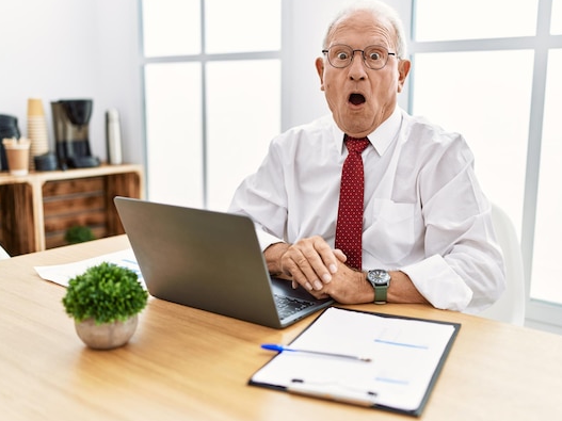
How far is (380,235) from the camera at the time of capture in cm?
158

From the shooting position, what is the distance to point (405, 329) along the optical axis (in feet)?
3.63

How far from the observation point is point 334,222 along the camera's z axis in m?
1.71

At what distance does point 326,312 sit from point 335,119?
2.24 feet

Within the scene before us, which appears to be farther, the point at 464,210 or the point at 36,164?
the point at 36,164

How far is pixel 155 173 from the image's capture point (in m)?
3.57

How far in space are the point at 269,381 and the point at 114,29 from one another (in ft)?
9.92

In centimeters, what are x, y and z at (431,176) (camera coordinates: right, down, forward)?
(39, -9, 157)

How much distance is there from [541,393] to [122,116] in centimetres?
310

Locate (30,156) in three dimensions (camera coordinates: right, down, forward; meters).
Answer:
(-1.32, -0.29, 3.21)

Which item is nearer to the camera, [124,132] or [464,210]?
[464,210]

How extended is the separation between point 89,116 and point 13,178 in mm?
552

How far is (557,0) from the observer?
2.04m

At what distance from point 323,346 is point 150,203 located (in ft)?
1.32

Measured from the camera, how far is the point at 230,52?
3.05 metres

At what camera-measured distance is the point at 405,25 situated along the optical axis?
7.74 feet

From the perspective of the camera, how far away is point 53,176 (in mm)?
3112

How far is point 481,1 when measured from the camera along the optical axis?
7.28 ft

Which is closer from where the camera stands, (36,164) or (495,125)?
(495,125)

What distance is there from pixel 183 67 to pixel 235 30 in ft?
1.35

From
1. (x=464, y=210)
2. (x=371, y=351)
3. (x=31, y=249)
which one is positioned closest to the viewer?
(x=371, y=351)

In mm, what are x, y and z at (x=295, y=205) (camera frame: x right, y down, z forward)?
(44, -16, 1784)

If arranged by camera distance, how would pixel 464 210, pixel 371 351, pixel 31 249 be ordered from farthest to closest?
pixel 31 249, pixel 464 210, pixel 371 351
